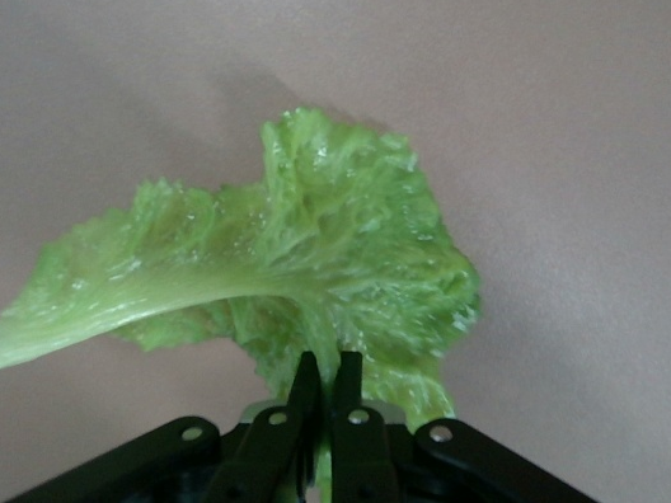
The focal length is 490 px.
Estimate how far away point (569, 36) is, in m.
0.18
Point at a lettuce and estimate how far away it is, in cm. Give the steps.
Position in the image: (327, 258)
Endpoints: (71, 230), (477, 282)
Apparent size = sqrt((477 - 71)**2 + (282 - 230)**2) = 409 px
Real size ~ 13.9 cm
Distance from the camera = focal length * real size / apparent size = 490 * 13.9 / 409 = 16.7 cm
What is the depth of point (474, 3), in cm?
17.7
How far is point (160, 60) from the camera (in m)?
0.17
